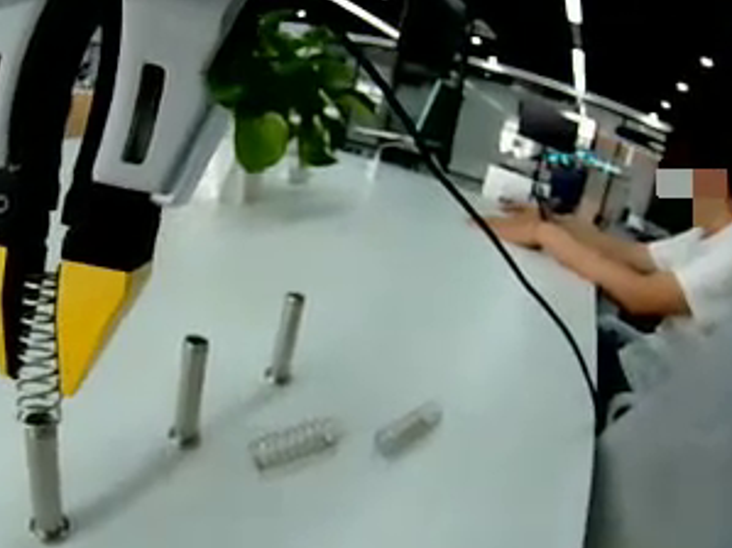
1. Would you say the potted plant near (292, 77) lies more than 100 cm from where the camera is?
No
2. Which of pixel (1, 282) or the seated person near (659, 272) is the shorter distance from the camera?
Pixel (1, 282)
3. nearer the camera? pixel (50, 497) or pixel (319, 285)
Pixel (50, 497)
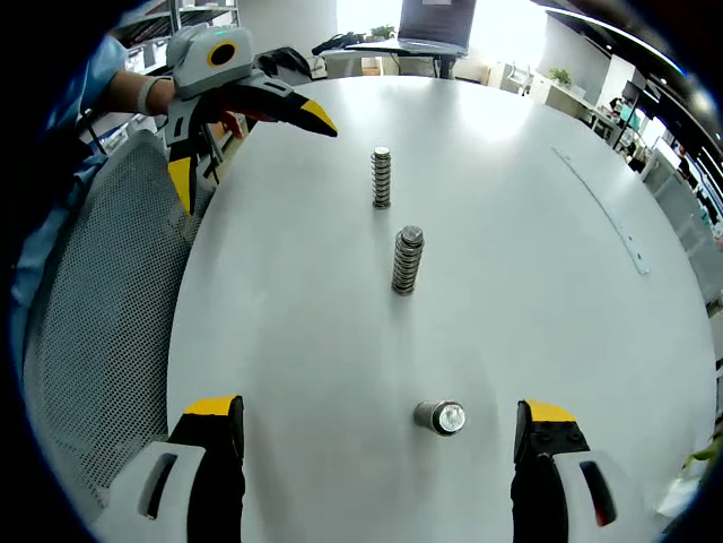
4. Would you say the spring near (408, 263) lies more than 9 cm from where the camera is?
Yes
5. Which of pixel (287, 384) or pixel (380, 276) is the shorter distance from the camera?
Pixel (287, 384)
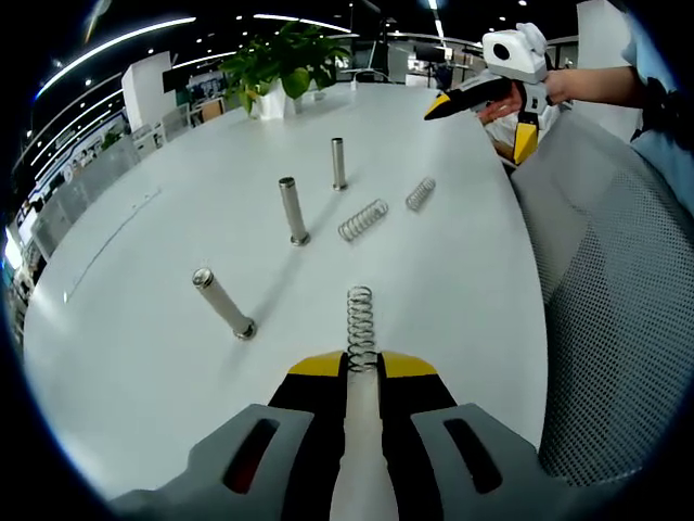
6. Would you say the spring near (360, 316) lies more than 30 cm from where the camera is?
No
7. Which of pixel (203, 162) or pixel (343, 59) is the shorter distance from the camera?
Pixel (203, 162)
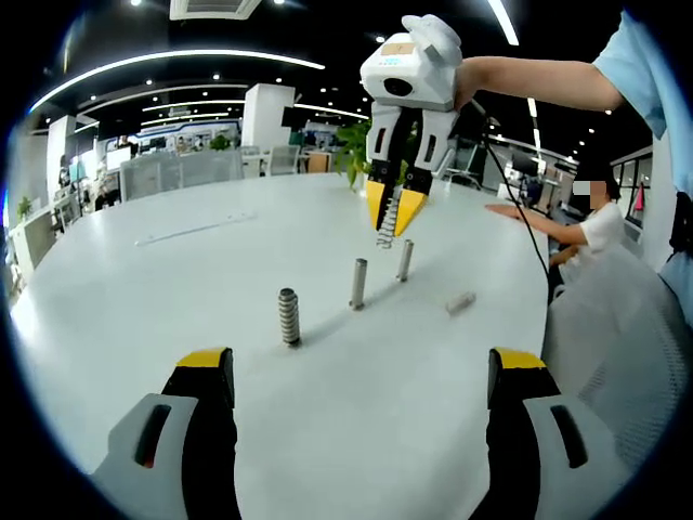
8. Would you say pixel (249, 286) lies more than 41 cm from where the camera is?
No
9. Which of the spring near (383, 234) or the white power strip near (194, 230) is the shorter distance from the camera?
The spring
